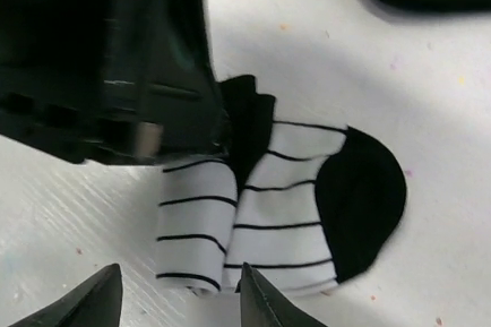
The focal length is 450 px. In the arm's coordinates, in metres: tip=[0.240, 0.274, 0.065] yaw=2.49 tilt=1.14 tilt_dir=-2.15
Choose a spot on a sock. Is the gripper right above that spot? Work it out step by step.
Sock: pixel (319, 196)
Going straight down, the gripper lands at: (196, 289)
Offset right in the picture: about 0.052 m
Offset up in the picture: about 0.040 m
Picture right, in the arm's axes = (cos(yaw), sin(yaw)) = (cos(2.49), sin(2.49)) = (-0.795, 0.606)
Picture up, in the arm's axes = (-sin(yaw), cos(yaw)) = (-0.606, -0.795)
Move = offset right * picture right + offset up * picture up = 0.052 * (-0.795, 0.606) + 0.040 * (-0.606, -0.795) = (-0.066, 0.000) m
Target = tip + move = (0.240, 0.274) + (-0.066, 0.000) = (0.174, 0.274) m
Length of the move = sqrt((-0.066)^2 + 0.000^2) = 0.066 m
Lined up (within 0.02 m)? 0.066 >= 0.02, so no
